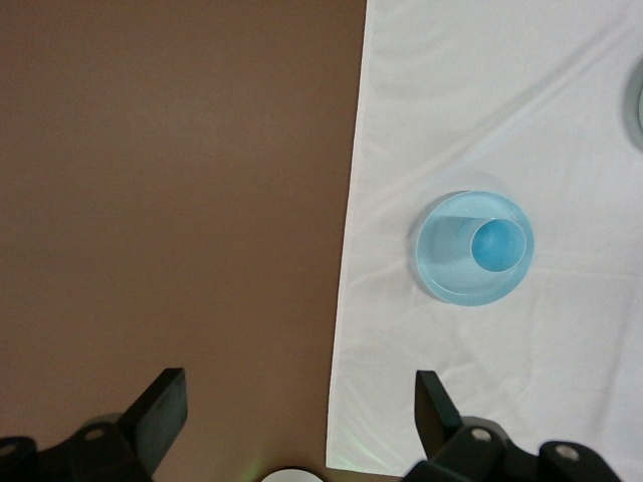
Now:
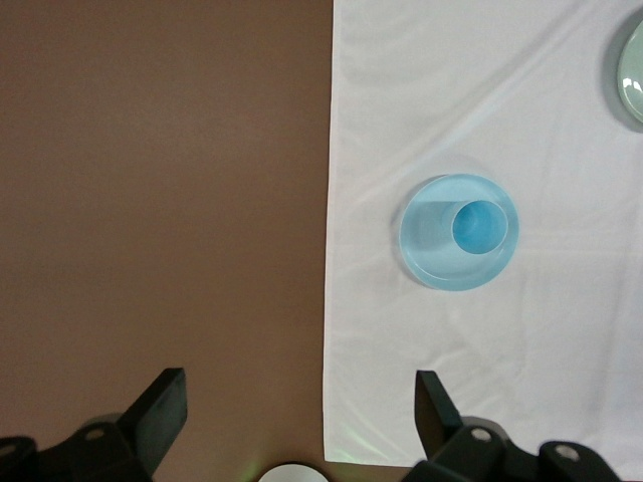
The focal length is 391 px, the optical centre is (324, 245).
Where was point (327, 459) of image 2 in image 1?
[328, 465]
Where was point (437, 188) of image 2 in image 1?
[456, 203]
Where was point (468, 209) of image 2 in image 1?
[487, 227]
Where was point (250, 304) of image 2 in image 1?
[262, 308]
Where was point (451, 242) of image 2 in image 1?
[467, 258]
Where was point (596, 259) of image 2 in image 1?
[606, 282]
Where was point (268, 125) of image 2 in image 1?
[293, 130]
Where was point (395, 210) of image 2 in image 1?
[413, 222]
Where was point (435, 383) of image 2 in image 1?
on the gripper
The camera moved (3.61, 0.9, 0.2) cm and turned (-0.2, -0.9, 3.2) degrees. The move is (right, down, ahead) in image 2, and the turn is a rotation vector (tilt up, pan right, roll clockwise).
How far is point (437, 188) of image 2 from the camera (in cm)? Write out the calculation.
Same point in image 1: (456, 203)
Lens distortion: small
Corrected for the turn = (456, 203) rotated by (0.2, 0.9, -3.2) degrees = (460, 194)
Shift in x = 460 - 437 = 23 px
Pixels from centre = 460 - 324 = 136 px
Depth = (focal length * move right - pixels from centre * move ahead) / shift = (391 * 3.61 - 136 * 0.2) / 23 = (1411.51 - 27.2) / 23 = 1384.31 / 23 = 60.2 cm
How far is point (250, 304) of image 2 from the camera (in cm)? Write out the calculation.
Same point in image 1: (262, 308)
Lens distortion: small
Corrected for the turn = (262, 308) rotated by (0.2, 0.9, -3.2) degrees = (272, 310)
Shift in x = 272 - 250 = 22 px
Pixels from centre = 272 - 324 = -52 px
Depth = (focal length * move right - pixels from centre * move ahead) / shift = (391 * 3.61 - (-52) * 0.2) / 22 = (1411.51 - (-10.4)) / 22 = 1421.91 / 22 = 64.6 cm
